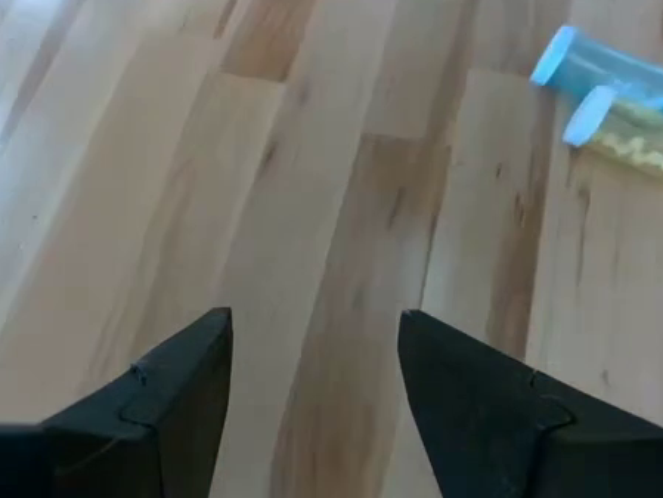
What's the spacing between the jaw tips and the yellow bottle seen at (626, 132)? 18.8 cm
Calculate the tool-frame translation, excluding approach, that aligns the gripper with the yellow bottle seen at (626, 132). 14.2 cm right, then 3.3 cm up
